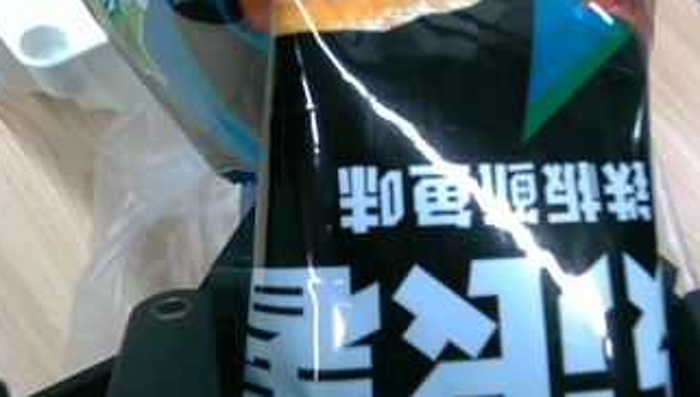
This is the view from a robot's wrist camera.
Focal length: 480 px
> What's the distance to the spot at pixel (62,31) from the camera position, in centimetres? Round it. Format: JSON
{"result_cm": 18}
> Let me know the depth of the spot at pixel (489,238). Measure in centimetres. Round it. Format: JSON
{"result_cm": 6}
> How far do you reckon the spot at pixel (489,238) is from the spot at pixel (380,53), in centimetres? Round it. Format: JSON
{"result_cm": 3}
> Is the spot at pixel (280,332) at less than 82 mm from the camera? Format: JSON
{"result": true}
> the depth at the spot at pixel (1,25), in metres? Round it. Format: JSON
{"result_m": 0.18}
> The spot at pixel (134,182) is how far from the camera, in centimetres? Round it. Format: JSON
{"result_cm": 21}
